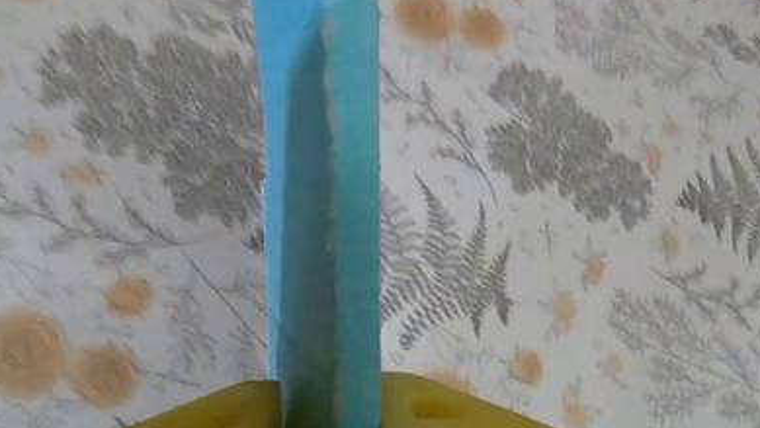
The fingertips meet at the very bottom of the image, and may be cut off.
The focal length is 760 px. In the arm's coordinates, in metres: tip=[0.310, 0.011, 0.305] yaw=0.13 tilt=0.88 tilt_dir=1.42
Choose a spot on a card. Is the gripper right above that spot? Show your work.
Card: pixel (323, 112)
Going straight down, the gripper lands at: (324, 410)
Error right in the picture ≈ -0.010 m
Error up in the picture ≈ 0.025 m
Picture right, in the arm's axes = (cos(yaw), sin(yaw)) = (cos(0.13), sin(0.13)) = (0.992, 0.130)
Picture up, in the arm's axes = (-sin(yaw), cos(yaw)) = (-0.130, 0.992)
Move = error right × picture right + error up × picture up = -0.010 × (0.992, 0.130) + 0.025 × (-0.130, 0.992) = (-0.013, 0.024) m
New position = tip + move = (0.310, 0.011) + (-0.013, 0.024) = (0.297, 0.035) m
Distance to move = √((-0.013)² + 0.024²) = 0.027 m
Lined up (within 0.02 m)? 0.027 ≥ 0.02, so no
